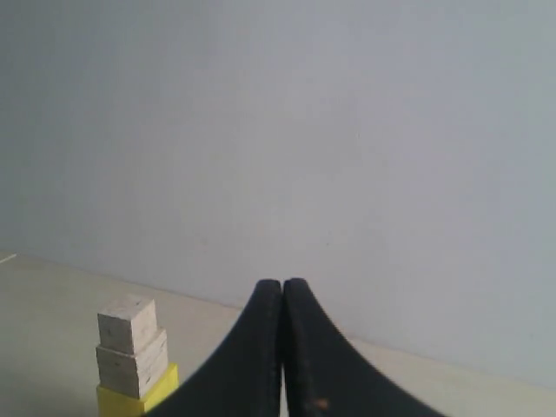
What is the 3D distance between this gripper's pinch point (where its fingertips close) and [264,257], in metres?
0.644

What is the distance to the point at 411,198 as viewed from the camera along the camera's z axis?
0.619 metres

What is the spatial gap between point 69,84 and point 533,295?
0.838 metres

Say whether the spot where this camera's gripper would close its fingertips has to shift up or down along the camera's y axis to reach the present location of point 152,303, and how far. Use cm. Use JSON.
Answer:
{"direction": "down", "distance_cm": 7.9}

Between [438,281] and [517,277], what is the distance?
10.4 centimetres

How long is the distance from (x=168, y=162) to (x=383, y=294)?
432 millimetres

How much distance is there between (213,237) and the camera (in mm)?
788

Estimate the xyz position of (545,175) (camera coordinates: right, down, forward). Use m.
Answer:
(0.337, -0.020, 0.543)

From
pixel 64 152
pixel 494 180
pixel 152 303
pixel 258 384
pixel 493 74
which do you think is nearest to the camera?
pixel 258 384

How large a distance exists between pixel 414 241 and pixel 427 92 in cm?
21.7

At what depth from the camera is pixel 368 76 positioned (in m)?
0.582

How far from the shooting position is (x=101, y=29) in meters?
0.730

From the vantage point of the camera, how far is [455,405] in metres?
0.602

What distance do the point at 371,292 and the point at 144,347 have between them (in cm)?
39.3

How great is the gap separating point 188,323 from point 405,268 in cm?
38.5

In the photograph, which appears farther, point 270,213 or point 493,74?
point 270,213

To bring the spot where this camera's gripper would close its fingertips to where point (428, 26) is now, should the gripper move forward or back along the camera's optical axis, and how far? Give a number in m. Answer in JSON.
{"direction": "forward", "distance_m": 0.413}

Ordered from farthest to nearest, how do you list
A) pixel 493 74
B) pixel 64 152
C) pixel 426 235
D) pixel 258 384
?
1. pixel 64 152
2. pixel 426 235
3. pixel 493 74
4. pixel 258 384

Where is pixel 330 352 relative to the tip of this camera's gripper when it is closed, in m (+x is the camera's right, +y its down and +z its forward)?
(0.008, -0.004, -0.040)

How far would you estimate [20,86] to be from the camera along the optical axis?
844 millimetres

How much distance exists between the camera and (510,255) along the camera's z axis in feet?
1.950

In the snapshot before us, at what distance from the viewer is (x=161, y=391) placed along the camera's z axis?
448 mm

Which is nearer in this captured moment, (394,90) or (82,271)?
(394,90)

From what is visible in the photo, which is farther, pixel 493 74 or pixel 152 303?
pixel 493 74

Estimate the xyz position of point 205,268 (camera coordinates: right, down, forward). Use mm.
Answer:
(-136, 145, 819)

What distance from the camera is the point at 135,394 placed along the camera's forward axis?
433 mm

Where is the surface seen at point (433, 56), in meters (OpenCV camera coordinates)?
(0.198, -0.170, 0.543)
